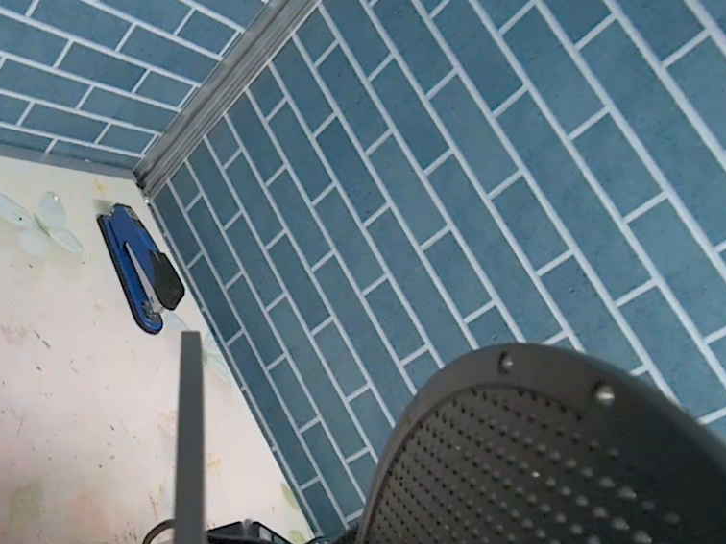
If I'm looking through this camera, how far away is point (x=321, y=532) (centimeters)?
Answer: That's 84.1cm.
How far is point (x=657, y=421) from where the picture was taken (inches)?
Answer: 3.9in, roughly.
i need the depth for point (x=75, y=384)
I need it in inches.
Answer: Depth: 22.9in.
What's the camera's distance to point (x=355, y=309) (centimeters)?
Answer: I'd say 83.3cm.
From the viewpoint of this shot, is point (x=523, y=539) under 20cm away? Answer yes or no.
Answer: yes
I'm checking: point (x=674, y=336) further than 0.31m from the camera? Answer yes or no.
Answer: yes
